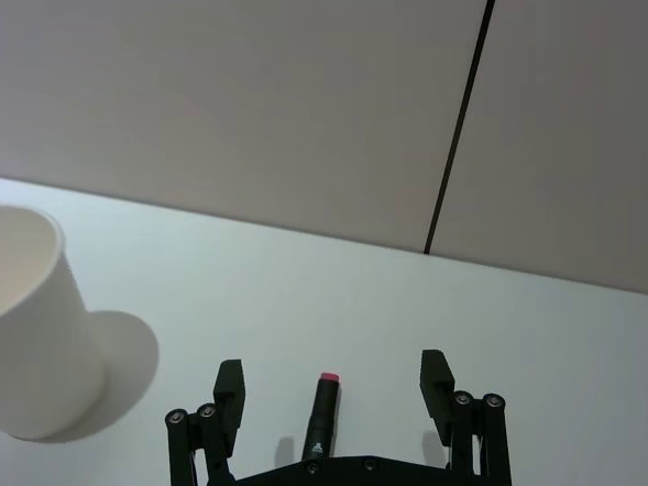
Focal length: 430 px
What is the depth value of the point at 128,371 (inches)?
~11.7 inches
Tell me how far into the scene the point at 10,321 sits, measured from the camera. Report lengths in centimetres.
~18.4 centimetres
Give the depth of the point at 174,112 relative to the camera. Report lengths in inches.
~12.8 inches
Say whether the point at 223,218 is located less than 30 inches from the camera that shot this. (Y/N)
Y
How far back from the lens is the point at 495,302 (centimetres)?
~33.9 centimetres
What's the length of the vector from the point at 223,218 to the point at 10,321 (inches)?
~8.8 inches
